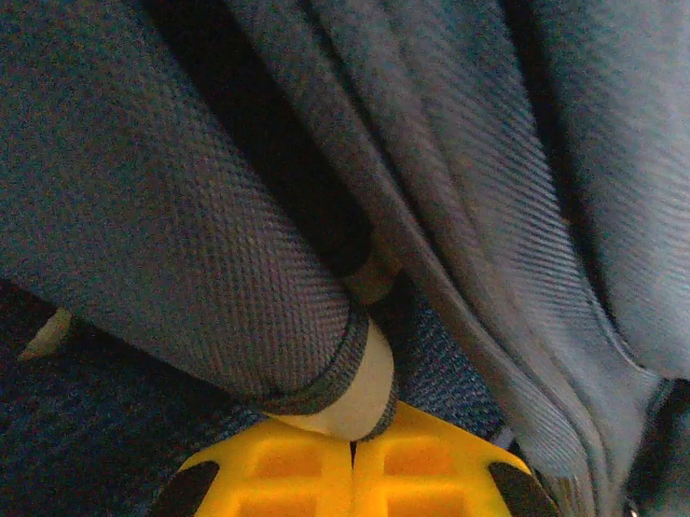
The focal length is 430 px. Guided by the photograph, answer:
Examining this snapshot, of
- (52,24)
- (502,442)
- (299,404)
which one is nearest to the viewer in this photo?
(52,24)

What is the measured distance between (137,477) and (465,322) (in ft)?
0.20

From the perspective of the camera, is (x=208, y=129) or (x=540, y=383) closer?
(x=208, y=129)

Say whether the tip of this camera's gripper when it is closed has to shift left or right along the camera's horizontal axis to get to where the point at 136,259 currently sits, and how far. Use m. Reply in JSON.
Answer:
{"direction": "left", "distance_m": 0.026}

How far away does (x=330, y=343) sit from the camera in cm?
6.2

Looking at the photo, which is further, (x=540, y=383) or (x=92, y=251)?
(x=540, y=383)

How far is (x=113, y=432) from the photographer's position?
0.07 m

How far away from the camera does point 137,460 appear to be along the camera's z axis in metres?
0.07

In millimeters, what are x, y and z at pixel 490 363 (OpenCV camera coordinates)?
(26, 18, 77)

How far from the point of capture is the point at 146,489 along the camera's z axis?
0.238ft

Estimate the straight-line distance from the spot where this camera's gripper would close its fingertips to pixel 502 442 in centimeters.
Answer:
4.5

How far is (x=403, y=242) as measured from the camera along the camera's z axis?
65 millimetres

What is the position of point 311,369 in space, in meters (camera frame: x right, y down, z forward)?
(-0.005, 0.016, 0.062)

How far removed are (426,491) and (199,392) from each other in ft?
0.15

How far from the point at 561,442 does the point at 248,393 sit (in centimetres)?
6.5

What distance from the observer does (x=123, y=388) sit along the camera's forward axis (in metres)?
0.08

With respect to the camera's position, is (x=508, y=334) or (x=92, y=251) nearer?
(x=92, y=251)

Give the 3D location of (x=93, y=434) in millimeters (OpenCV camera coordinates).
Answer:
(-43, 30, 72)

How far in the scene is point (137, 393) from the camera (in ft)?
0.25

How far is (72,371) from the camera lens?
7.3cm

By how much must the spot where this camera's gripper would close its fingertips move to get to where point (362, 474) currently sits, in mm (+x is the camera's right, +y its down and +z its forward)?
(1, -3, -32)

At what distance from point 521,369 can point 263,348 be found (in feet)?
0.15

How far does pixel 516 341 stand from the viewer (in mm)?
73

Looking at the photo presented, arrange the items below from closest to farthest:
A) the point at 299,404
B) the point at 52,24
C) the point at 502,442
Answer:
the point at 52,24
the point at 299,404
the point at 502,442
